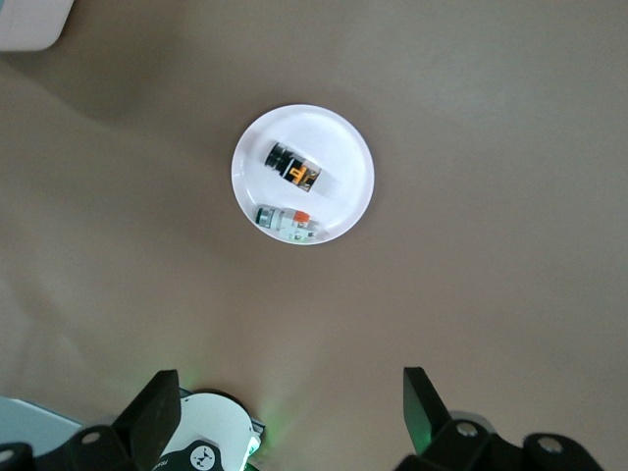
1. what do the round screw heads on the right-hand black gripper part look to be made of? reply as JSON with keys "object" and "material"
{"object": "screw heads", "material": "metal"}
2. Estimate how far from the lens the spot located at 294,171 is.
18.4 inches
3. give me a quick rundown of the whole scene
A round white dish sits on a plain beige-brown surface with two small objects on it. Black gripper parts come in from the bottom edge, with a white rounded device near the lower left. Part of another pale object shows in the top left corner.
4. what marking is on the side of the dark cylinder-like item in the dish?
an orange letter-like mark
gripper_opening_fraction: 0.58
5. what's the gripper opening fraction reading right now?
0.58
